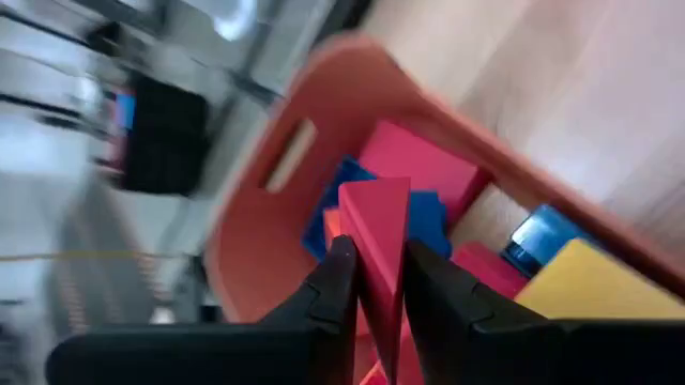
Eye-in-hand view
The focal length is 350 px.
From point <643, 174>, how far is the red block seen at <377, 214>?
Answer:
around 13.0 cm
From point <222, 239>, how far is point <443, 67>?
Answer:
around 16.3 cm
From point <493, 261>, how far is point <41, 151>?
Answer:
around 473.0 cm
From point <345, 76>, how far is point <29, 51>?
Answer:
around 353.9 cm
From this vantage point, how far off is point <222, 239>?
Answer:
around 19.5 cm
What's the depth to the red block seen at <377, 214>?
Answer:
around 10.1 cm
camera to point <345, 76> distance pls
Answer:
around 16.2 cm
